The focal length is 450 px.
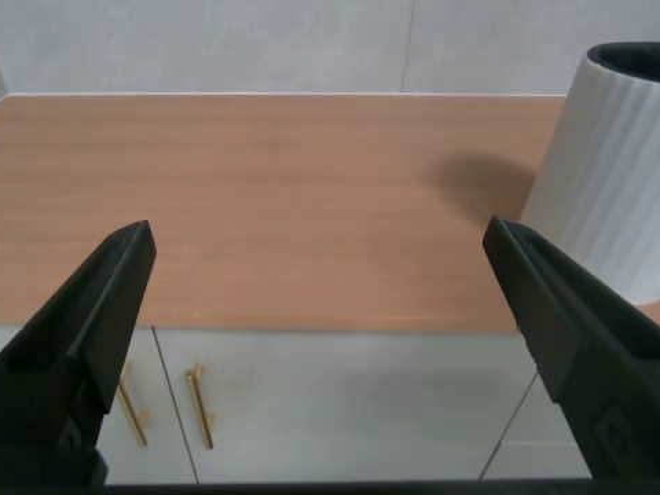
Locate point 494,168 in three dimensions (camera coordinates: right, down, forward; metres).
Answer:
(0.239, -0.116, 0.674)

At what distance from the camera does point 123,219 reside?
51.3 cm

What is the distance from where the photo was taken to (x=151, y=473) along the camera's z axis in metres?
0.634

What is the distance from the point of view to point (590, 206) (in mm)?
419

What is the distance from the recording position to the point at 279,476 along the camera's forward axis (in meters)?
0.637

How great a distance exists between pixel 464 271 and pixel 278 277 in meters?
0.195

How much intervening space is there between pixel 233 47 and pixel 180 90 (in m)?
0.138

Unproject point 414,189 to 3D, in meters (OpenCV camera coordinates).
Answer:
(0.114, -0.079, 0.616)

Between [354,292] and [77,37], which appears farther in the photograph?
[77,37]

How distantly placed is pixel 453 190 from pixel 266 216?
10.14 inches

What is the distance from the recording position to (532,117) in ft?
2.776

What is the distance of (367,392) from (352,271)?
0.144 metres

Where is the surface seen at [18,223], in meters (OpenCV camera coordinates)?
(-0.382, -0.030, 0.509)

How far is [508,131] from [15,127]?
0.854 m

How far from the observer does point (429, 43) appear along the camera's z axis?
0.856 metres

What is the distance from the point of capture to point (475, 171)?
2.176 ft

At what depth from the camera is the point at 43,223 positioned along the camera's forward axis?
1.679ft

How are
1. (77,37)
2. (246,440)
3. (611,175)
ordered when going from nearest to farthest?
1. (611,175)
2. (246,440)
3. (77,37)

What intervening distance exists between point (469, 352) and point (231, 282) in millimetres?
254

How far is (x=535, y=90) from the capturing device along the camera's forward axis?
3.052 feet

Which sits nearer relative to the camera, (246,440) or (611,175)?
(611,175)

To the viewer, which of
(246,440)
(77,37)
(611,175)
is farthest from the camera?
(77,37)
